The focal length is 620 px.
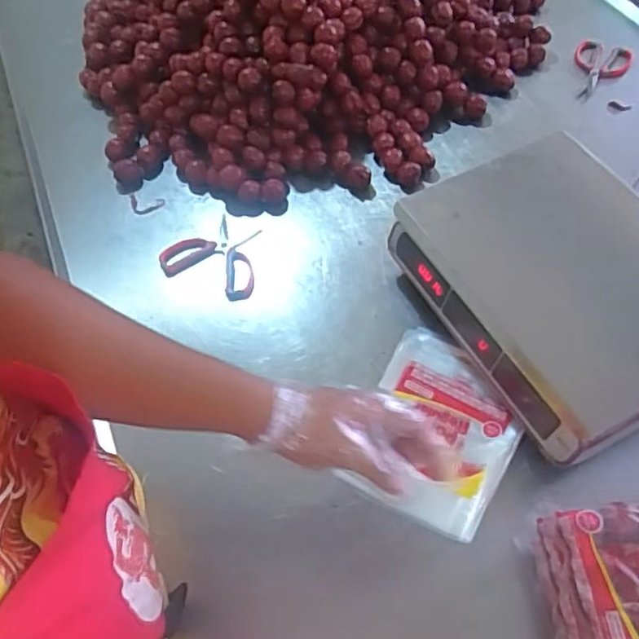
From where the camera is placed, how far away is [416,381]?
2.366 feet

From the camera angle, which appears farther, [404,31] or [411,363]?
[404,31]

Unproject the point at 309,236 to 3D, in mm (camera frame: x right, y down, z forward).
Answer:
(-15, -118, 880)

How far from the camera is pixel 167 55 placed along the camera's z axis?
3.231ft

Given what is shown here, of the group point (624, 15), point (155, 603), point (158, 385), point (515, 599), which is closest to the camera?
point (155, 603)

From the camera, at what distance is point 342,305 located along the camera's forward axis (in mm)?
810

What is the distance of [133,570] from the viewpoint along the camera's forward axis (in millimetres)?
424

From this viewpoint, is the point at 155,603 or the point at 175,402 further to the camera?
the point at 175,402

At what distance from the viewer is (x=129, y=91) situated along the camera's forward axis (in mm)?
1006

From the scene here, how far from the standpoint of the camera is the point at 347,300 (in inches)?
32.01

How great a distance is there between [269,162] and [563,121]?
1.535 feet

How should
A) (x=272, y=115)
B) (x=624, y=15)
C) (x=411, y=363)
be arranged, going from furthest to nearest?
(x=624, y=15)
(x=272, y=115)
(x=411, y=363)

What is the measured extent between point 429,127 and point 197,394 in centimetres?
64.2

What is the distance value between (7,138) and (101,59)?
1435 mm

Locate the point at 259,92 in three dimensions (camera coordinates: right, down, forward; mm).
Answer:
(-90, -340, 926)

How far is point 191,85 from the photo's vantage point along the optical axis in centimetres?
95.5

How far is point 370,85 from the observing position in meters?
0.954

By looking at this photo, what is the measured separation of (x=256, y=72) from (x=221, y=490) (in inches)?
24.05

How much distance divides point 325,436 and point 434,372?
0.270 metres

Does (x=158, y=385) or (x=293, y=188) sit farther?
(x=293, y=188)

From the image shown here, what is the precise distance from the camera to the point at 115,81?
102.0 cm

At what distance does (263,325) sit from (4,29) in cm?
97.6

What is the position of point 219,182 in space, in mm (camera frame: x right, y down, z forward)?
(-149, -205, 920)
